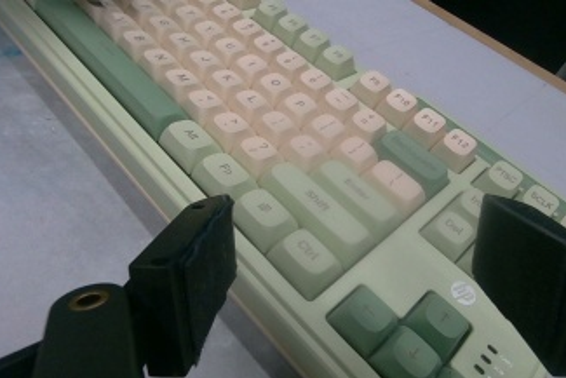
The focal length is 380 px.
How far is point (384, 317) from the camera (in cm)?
12.3
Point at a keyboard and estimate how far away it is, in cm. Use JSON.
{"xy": [232, 107], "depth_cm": 17.9}
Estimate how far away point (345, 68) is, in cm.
21.5
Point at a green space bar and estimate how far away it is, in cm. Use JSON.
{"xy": [147, 101], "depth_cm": 16.3}
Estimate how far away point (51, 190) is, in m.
0.155
